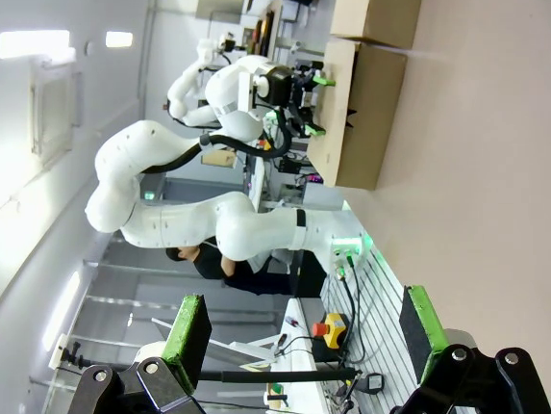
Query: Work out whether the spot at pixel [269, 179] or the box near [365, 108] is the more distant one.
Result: the spot at pixel [269, 179]
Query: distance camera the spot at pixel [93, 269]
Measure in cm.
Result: roughly 363.8 centimeters
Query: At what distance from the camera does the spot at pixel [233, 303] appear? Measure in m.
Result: roughly 4.082 meters
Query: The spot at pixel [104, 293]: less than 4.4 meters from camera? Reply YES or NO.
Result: YES
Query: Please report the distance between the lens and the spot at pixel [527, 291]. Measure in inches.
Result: roughly 10.2 inches
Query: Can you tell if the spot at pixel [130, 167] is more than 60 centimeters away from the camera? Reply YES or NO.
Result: YES
